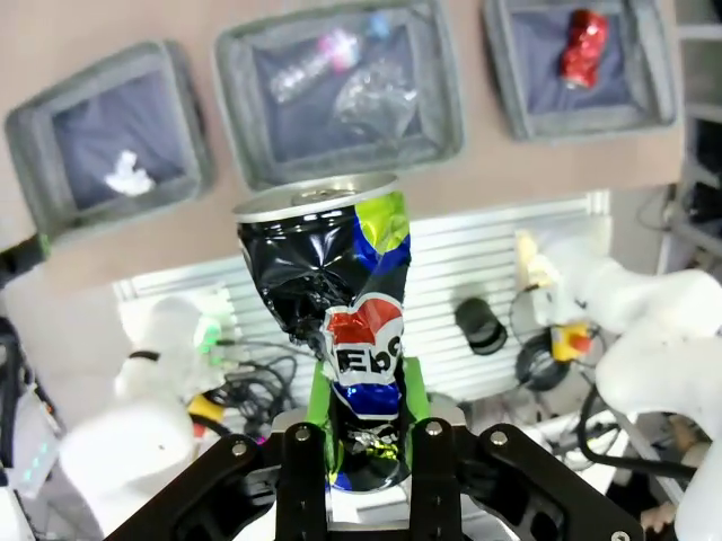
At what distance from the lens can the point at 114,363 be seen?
5.734 feet

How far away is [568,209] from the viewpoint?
770 mm

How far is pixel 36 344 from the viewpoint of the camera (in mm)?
1679

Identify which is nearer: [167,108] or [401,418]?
[401,418]

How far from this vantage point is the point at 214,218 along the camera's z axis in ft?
1.90

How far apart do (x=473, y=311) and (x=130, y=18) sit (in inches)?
31.49

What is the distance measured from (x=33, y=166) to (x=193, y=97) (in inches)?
10.98

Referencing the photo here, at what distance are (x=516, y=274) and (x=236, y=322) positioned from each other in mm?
582

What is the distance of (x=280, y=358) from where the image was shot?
85.0cm

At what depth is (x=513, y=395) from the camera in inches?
37.89

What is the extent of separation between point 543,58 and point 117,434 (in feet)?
2.60

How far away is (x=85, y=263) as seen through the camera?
58.4 centimetres

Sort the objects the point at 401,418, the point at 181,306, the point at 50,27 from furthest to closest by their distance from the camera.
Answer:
the point at 181,306 → the point at 50,27 → the point at 401,418

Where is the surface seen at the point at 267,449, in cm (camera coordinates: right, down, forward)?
(-2.4, 4.5, 10.3)

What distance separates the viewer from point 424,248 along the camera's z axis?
2.570ft

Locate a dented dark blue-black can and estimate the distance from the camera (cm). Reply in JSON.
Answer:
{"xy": [334, 337], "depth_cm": 11.0}

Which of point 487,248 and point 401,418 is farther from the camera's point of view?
point 487,248

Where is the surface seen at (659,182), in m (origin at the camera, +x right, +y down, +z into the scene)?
(0.557, -0.184, 0.611)
